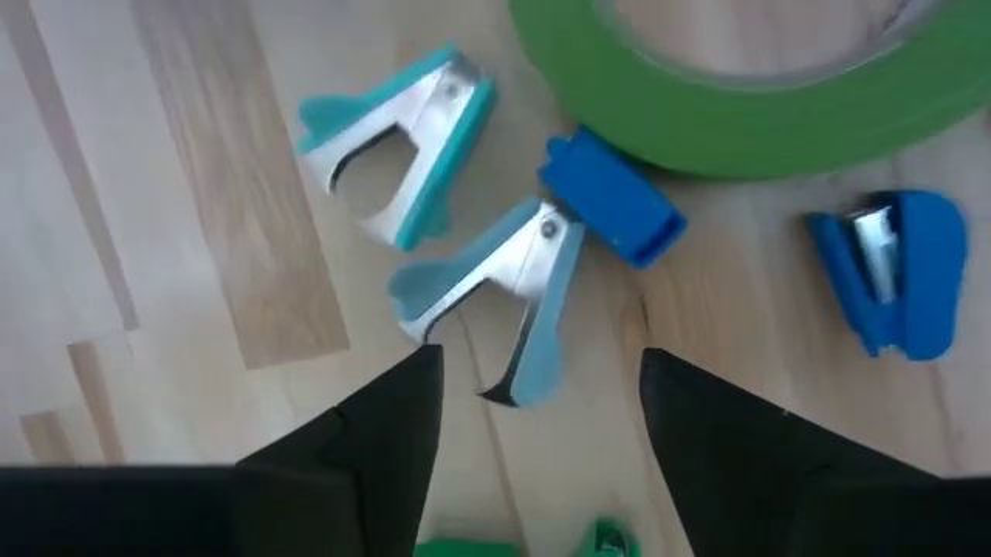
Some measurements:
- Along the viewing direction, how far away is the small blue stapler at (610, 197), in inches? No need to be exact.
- 5 inches
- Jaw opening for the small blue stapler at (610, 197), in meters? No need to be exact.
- 0.02 meters
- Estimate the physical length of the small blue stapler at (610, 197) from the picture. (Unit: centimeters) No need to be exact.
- 4 centimeters
